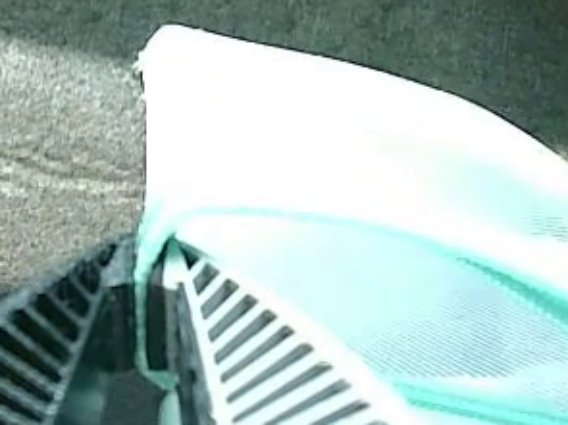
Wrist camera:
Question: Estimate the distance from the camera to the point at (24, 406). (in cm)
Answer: 10 centimetres.

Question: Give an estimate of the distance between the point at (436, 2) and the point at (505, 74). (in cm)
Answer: 4 centimetres.

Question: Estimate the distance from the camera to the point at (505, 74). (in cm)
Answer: 34 centimetres.

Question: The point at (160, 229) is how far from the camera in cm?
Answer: 15 centimetres.

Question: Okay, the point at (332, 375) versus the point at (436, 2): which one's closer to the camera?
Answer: The point at (332, 375).

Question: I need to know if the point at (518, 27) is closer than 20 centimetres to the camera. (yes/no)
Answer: No.

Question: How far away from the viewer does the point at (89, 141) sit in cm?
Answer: 31 centimetres.

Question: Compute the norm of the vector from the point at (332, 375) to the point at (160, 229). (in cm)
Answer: 5 centimetres.

